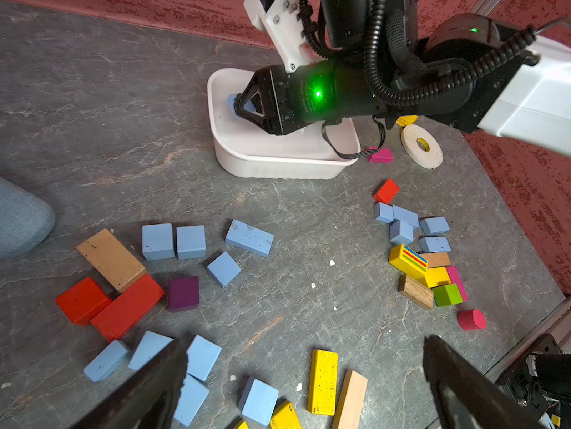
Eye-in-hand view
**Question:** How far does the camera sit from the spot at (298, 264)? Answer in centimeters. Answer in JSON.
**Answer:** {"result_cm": 35.5}

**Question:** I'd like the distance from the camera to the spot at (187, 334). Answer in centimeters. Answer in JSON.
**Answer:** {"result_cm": 27.9}

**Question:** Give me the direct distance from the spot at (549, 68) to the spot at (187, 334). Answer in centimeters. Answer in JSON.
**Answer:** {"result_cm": 38.7}

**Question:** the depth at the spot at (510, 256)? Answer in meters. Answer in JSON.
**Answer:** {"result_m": 0.526}

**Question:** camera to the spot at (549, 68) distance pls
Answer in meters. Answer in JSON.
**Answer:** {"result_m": 0.151}

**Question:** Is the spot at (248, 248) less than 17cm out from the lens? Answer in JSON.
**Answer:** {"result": false}

